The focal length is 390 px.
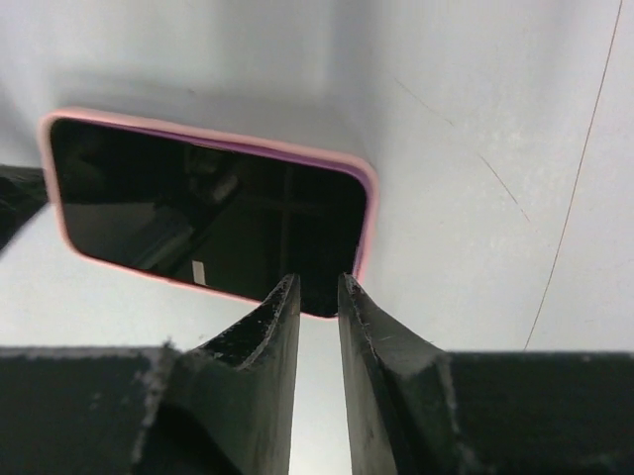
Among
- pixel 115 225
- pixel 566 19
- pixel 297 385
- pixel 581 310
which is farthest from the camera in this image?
pixel 297 385

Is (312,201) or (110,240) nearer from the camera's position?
(312,201)

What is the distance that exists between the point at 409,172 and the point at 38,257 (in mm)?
209

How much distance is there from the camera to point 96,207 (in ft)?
0.616

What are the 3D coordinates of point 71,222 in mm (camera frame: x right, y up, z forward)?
(-121, 4, 194)

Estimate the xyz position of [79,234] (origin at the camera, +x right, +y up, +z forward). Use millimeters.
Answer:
(-118, -2, 195)

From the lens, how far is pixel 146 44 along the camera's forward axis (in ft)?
0.550

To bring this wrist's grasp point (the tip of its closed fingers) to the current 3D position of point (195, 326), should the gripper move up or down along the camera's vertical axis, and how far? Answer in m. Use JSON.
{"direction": "down", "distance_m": 0.035}

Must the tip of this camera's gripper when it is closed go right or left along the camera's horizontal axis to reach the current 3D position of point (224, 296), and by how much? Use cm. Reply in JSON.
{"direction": "left", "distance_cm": 4.6}

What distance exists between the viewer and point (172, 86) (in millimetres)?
172

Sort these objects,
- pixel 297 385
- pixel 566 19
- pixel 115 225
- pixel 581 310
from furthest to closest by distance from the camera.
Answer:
pixel 297 385 → pixel 115 225 → pixel 581 310 → pixel 566 19

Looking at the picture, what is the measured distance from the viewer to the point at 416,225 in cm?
16.9

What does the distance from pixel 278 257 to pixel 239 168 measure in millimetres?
44

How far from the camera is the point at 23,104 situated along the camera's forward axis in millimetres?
191

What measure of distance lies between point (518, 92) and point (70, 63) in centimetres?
19.0

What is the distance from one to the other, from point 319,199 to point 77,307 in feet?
0.544

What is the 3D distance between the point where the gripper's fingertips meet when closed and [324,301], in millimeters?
40

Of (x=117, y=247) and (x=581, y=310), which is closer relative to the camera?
(x=581, y=310)

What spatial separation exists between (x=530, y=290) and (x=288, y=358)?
11.9 cm

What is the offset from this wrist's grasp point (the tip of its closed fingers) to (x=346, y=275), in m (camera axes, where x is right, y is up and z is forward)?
(0.012, 0.001, -0.008)

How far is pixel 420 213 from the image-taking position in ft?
0.547

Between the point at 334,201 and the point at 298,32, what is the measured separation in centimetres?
6.7

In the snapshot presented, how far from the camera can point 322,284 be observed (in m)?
0.182

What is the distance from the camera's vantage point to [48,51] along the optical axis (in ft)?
0.587

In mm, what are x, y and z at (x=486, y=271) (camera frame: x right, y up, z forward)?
(74, -17, 169)

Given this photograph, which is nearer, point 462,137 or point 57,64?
point 462,137

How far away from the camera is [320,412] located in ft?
0.715
